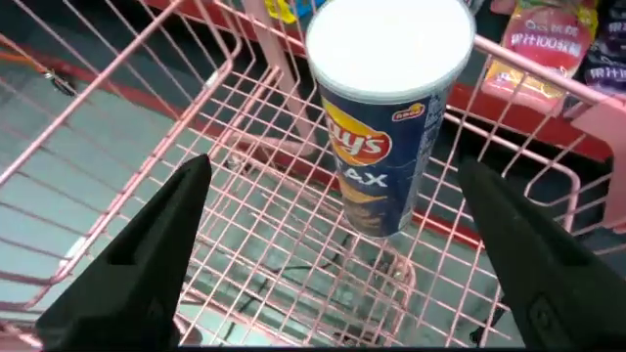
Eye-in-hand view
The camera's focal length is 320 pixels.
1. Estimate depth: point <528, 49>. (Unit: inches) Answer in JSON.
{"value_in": 17.9}
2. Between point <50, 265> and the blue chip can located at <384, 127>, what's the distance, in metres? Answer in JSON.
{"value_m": 1.236}
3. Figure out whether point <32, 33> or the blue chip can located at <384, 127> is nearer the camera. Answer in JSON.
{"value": "blue chip can located at <384, 127>"}
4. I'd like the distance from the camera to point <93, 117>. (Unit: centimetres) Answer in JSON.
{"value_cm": 110.8}
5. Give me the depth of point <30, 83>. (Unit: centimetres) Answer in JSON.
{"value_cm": 119.3}
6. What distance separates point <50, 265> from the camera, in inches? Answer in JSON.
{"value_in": 38.8}
